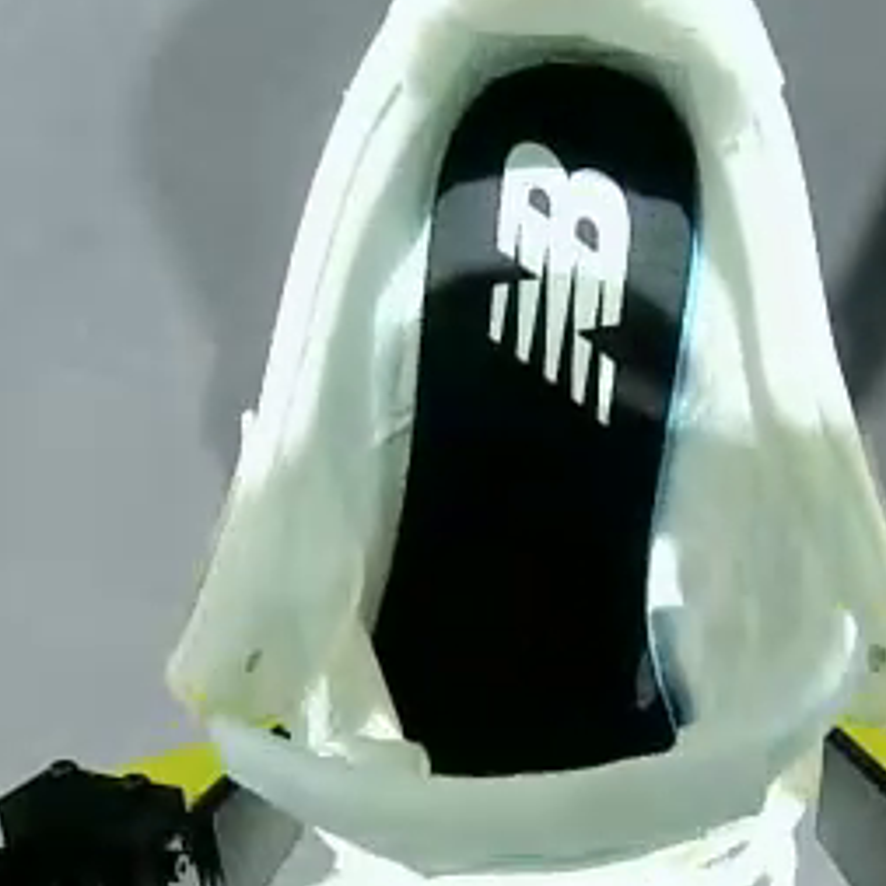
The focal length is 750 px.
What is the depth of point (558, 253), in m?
0.154
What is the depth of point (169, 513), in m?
0.199
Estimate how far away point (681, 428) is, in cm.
15.5
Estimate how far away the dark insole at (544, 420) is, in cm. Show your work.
True size ≈ 5.4 cm
Endpoints: (415, 416), (667, 425)
Size in the image = √((667 − 415)² + (425 − 416)²) = 252 px
Distance from the camera = focal length × true size ÷ size in the image = 750 × 5.4 ÷ 252 = 16.1 cm
